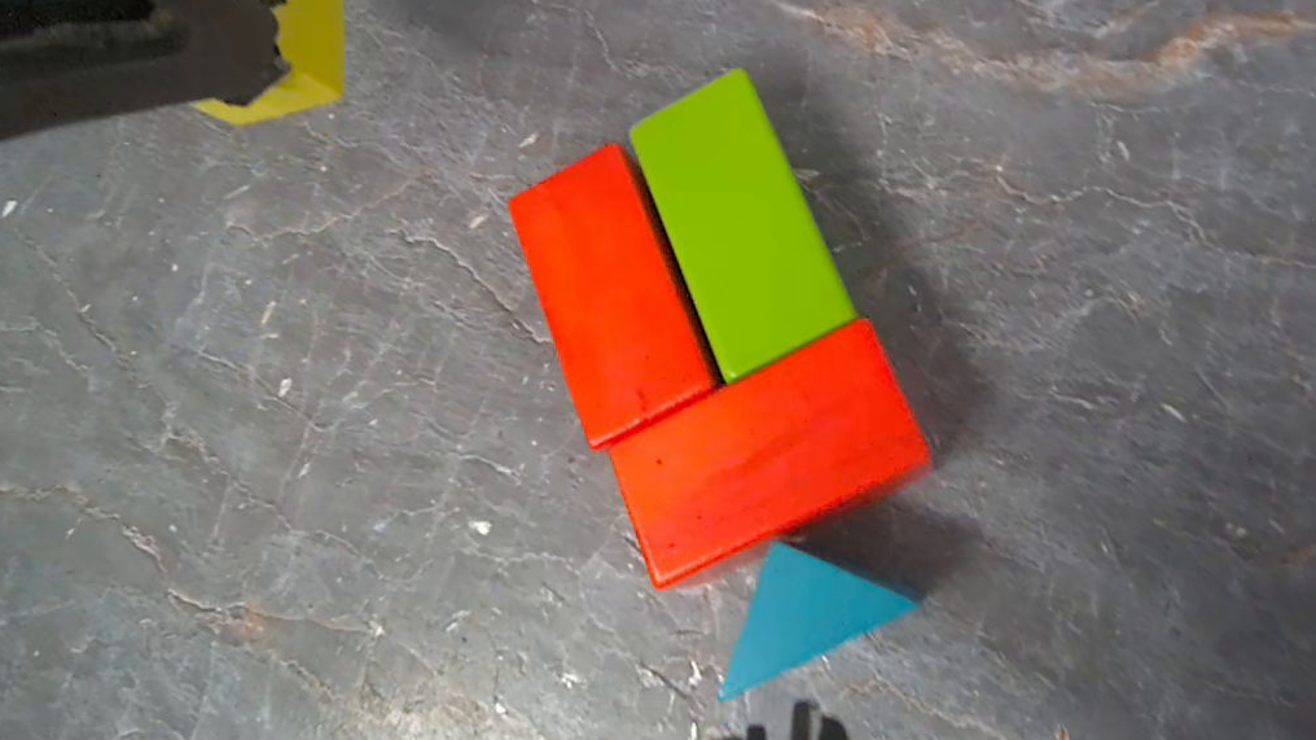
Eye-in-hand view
Prompt: How long does the green block at column 764, row 288 measure from end to end? Answer in a sentence.
Response: My estimate is 0.060 metres.

Prompt: The green block at column 764, row 288 less wide than 0.015 metres? Yes or no?
Response: no

Prompt: So how long's the red block at column 627, row 336? Answer in a sentence.
Response: It comes to about 0.058 metres.

